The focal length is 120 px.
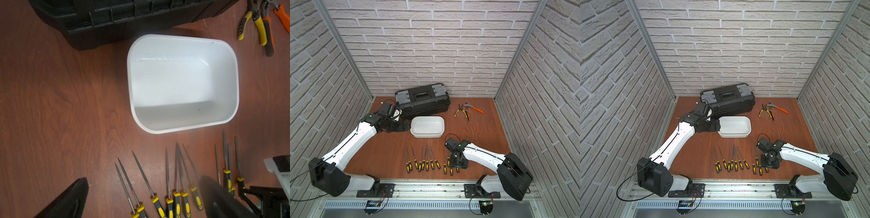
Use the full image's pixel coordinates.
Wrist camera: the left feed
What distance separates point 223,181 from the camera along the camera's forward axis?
343 mm

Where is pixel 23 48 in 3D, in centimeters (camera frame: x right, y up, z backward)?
(-21.5, 10.0, -21.8)

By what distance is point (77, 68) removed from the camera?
0.242 metres

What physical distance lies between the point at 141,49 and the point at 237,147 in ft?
1.233

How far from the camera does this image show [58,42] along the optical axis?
233 mm

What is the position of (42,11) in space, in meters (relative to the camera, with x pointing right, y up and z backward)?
(-0.108, 0.096, -0.131)

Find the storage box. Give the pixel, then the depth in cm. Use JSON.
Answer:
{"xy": [180, 117], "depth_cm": 29.5}

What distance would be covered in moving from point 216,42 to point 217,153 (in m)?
0.264

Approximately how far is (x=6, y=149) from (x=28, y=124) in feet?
0.167

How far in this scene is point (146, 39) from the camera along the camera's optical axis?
21.3cm

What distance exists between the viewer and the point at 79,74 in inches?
9.56

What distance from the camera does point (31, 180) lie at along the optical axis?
0.219 m

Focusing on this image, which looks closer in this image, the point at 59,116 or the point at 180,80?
the point at 59,116

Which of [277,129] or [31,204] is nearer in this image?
[31,204]

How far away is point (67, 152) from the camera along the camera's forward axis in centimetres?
23.6

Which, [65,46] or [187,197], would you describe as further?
[187,197]

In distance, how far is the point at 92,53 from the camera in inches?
9.83

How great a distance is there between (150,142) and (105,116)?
11.7 cm
